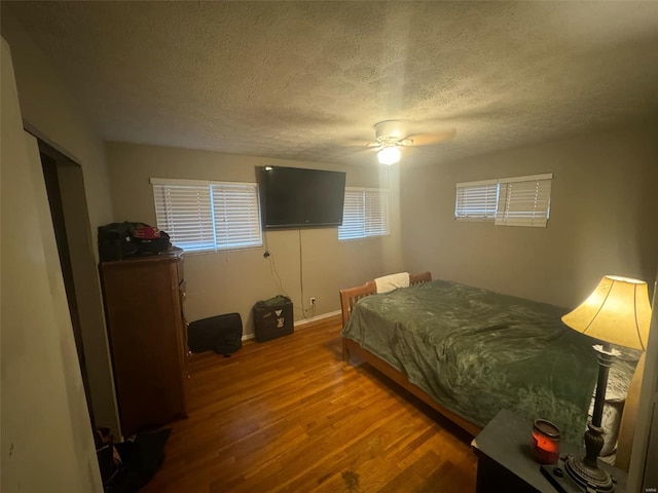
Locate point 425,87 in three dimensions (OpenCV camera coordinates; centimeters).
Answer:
(58, -95, 153)

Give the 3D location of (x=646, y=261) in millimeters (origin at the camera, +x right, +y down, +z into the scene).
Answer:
(2771, 130, 2234)

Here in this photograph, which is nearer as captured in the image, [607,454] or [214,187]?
[607,454]

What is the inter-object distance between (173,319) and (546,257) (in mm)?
3753

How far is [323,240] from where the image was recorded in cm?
391

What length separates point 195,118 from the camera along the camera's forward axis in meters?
1.98

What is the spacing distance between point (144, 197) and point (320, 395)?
2681mm

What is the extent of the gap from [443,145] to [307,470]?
3132mm

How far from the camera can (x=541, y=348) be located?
1776 millimetres

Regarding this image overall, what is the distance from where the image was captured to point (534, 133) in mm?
2434

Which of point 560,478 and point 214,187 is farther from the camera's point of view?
point 214,187

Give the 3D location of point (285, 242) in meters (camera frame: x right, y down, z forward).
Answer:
(-0.62, -0.05, 3.60)

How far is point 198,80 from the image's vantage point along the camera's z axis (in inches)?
56.5

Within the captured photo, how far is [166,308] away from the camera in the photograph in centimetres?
194

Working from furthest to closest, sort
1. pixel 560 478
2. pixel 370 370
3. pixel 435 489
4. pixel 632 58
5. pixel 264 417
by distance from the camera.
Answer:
pixel 370 370, pixel 264 417, pixel 435 489, pixel 632 58, pixel 560 478

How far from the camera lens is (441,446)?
179 cm

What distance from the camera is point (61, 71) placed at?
1311 mm

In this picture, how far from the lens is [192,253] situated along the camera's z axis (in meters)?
3.00

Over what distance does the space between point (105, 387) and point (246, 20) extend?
2.36 metres

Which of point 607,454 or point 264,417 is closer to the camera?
point 607,454

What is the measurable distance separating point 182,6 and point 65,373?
144 cm

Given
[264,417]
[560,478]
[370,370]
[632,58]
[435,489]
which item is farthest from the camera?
[370,370]

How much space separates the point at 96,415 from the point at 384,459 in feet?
6.52
